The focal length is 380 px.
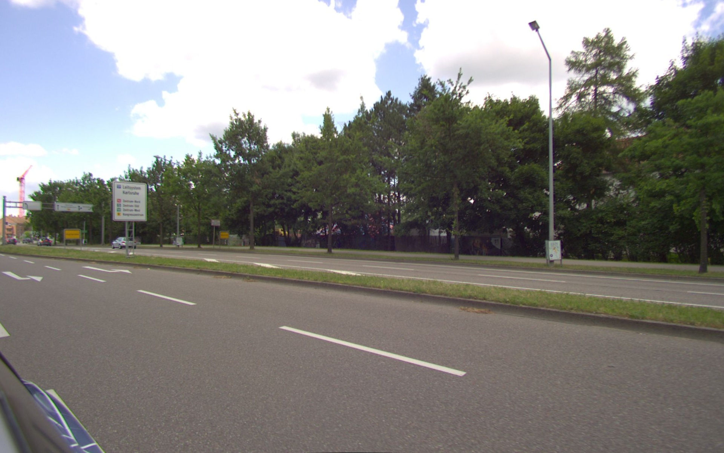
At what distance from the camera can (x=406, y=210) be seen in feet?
104

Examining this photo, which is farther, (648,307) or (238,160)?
(238,160)

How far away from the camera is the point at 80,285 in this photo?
36.5ft

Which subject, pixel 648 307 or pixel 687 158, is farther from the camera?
pixel 687 158

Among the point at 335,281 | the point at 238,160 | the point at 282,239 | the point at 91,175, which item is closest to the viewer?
the point at 335,281

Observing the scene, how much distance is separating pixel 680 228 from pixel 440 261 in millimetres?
12144

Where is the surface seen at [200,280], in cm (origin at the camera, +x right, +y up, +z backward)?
(-494, -170, -1196)

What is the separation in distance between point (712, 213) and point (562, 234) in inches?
383

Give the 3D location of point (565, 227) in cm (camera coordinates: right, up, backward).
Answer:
(1480, -11, -2659)

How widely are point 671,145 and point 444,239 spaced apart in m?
19.5

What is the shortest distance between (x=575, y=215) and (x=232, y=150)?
93.9ft

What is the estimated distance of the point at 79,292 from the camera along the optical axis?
9713 mm

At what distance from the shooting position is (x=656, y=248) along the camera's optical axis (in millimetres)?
21085

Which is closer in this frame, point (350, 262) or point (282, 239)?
point (350, 262)

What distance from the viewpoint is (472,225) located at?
26.2 m

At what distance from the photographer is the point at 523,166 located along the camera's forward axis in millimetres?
23281

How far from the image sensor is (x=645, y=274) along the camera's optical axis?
14021mm

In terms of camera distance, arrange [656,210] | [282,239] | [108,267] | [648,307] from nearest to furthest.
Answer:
1. [648,307]
2. [108,267]
3. [656,210]
4. [282,239]

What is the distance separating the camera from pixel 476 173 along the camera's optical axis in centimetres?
2377

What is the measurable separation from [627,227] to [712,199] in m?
5.20

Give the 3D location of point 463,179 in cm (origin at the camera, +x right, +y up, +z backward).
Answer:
(593, 247, -2081)

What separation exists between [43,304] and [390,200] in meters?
29.4

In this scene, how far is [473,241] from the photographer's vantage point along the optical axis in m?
32.7
